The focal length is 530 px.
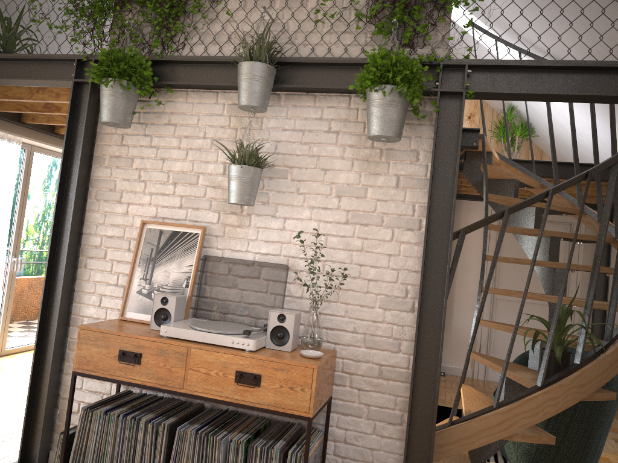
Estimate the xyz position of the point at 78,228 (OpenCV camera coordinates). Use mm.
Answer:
(-1418, 119, 3285)

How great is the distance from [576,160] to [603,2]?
134 centimetres

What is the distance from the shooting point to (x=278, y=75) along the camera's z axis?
300 centimetres

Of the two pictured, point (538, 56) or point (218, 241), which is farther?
point (538, 56)

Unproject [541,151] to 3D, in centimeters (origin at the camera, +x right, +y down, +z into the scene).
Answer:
(309, -76, 710)

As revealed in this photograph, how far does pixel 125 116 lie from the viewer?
3071mm

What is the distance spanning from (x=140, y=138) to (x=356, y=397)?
6.44ft

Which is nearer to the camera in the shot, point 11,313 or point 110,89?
point 110,89

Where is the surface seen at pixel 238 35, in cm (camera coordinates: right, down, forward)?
(-38, -93, 286)

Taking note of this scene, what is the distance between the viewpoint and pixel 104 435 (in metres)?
2.65

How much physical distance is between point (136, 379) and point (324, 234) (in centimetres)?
120

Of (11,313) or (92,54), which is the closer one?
(92,54)

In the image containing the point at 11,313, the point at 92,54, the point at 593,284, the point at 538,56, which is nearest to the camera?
the point at 593,284

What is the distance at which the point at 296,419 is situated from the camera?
286cm

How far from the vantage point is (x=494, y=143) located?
7.26m

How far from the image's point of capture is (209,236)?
122 inches

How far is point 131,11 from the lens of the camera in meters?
3.34

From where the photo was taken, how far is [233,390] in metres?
2.48

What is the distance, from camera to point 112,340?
2.67 meters

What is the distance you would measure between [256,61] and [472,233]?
5207 millimetres

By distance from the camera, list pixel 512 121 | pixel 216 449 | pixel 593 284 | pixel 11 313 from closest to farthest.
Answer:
pixel 216 449, pixel 593 284, pixel 11 313, pixel 512 121

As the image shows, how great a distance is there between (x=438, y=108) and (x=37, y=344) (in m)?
2.69

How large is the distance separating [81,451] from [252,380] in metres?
1.00
